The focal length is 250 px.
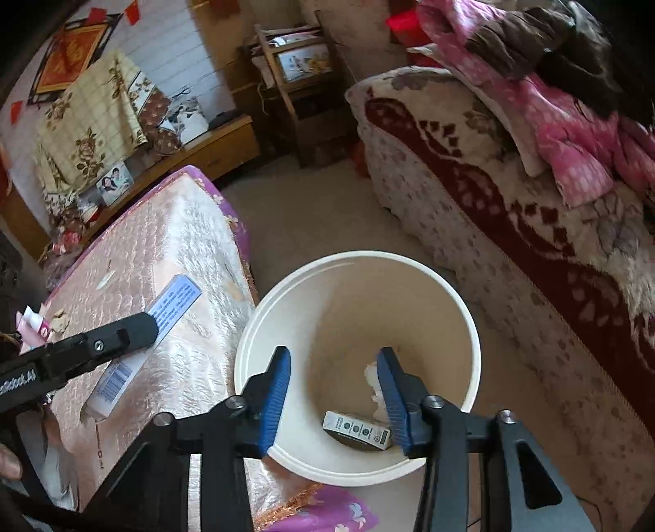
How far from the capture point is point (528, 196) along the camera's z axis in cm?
26.8

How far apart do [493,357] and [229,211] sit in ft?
2.787

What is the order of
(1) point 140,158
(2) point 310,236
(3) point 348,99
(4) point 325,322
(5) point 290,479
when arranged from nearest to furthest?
(5) point 290,479 → (4) point 325,322 → (3) point 348,99 → (2) point 310,236 → (1) point 140,158

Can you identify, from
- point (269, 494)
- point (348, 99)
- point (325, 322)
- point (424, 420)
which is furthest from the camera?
point (348, 99)

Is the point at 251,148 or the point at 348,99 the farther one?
the point at 251,148

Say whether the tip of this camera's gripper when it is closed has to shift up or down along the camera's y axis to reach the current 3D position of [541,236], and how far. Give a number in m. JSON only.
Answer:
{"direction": "up", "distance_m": 0.112}

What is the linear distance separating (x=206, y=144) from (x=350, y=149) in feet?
2.647

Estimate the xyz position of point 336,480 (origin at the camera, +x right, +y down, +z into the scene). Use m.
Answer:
(0.007, 0.169, 0.178)

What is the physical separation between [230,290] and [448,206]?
474mm

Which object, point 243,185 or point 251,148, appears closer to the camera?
point 251,148

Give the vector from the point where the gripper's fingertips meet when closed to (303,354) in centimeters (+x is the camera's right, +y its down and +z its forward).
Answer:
(-4.3, 7.0, 27.8)

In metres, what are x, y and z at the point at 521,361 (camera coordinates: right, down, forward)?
(0.473, 0.175, 0.472)

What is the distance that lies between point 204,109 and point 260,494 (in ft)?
6.012

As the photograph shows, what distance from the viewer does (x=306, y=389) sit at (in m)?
0.419

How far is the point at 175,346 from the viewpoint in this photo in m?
0.220

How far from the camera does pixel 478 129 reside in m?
0.320

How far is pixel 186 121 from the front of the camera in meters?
1.141

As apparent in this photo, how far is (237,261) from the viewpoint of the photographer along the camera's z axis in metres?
0.623

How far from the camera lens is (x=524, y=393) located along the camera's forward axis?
1.406 ft

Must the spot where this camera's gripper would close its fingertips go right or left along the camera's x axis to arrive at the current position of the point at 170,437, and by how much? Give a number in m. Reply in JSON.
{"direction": "left", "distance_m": 0.048}

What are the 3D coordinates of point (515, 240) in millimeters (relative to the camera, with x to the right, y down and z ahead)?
(280, -74, 300)

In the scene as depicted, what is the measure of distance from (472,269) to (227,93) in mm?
1686

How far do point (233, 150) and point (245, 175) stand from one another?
12.31 inches

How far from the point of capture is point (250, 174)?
4.887 ft

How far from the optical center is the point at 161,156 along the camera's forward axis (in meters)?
1.196

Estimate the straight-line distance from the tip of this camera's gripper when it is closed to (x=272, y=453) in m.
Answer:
0.154

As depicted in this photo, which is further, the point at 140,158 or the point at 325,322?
the point at 140,158
